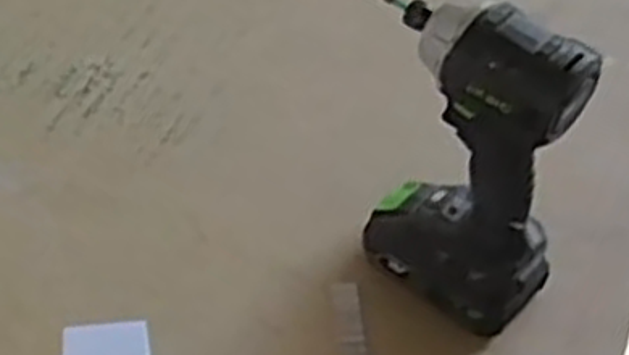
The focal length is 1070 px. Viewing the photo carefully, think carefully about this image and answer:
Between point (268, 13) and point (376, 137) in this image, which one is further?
point (268, 13)

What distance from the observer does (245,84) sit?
2.994 feet

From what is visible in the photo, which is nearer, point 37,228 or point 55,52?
point 37,228

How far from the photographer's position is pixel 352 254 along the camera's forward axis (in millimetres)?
801

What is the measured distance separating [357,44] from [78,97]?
248mm

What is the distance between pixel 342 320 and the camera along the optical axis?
30.29 inches

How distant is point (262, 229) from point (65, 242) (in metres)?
0.148

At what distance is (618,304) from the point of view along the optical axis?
2.674 ft

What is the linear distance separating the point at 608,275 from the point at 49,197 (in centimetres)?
42.6

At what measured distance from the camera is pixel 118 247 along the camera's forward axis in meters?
0.795

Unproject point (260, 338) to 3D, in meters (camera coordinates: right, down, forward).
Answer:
(-0.038, 0.112, 0.752)

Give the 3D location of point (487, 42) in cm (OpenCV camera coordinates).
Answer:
(10.0, -7.8, 63.1)

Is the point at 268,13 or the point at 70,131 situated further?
the point at 268,13

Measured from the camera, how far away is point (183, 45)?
947 mm

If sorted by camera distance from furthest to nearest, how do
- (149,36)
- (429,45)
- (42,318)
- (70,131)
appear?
(149,36) → (70,131) → (42,318) → (429,45)

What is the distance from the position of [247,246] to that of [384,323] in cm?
11.6

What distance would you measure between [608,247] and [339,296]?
0.708ft

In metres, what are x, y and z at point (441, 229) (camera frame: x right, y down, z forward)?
(0.087, 0.036, 0.756)

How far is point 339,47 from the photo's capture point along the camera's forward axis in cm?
94.0

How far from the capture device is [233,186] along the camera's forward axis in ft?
2.749

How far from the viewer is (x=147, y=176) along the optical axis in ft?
2.748

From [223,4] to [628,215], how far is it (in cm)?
39.5

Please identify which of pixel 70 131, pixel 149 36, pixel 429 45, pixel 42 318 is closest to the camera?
pixel 429 45
